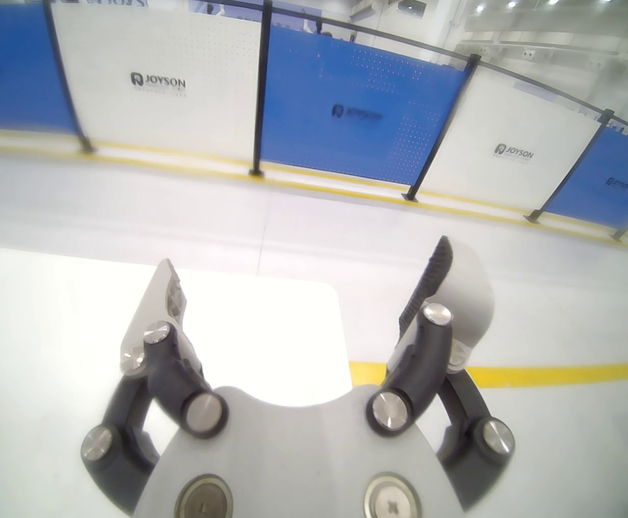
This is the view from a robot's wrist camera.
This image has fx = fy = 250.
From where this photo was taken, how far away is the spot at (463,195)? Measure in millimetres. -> Maybe 2383 mm.
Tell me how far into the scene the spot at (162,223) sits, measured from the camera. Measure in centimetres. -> 143.7 cm from the camera.
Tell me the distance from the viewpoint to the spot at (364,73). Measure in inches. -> The camera is 64.0 in from the spot at (364,73).
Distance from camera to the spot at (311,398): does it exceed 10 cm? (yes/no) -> yes
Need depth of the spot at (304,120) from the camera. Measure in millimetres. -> Maybe 1822 mm.
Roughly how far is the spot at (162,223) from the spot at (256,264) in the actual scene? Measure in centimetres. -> About 65.5 cm.
